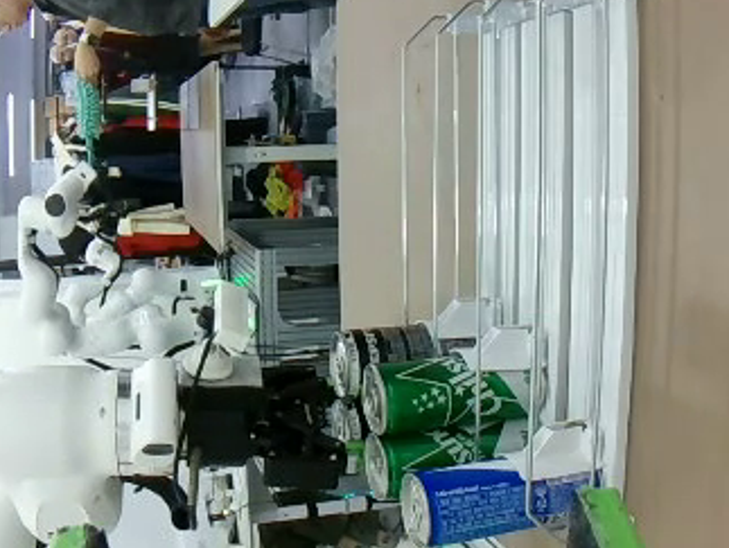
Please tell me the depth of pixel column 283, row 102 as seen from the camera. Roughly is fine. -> It's 430 centimetres away.
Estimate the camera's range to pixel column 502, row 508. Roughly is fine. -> Depth: 51 centimetres.
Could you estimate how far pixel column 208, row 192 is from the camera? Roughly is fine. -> The depth is 267 centimetres.
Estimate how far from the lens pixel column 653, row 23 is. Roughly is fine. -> 47 centimetres or so.
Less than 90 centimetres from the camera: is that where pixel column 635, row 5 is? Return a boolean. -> True
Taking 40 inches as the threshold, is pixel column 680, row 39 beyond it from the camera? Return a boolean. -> False
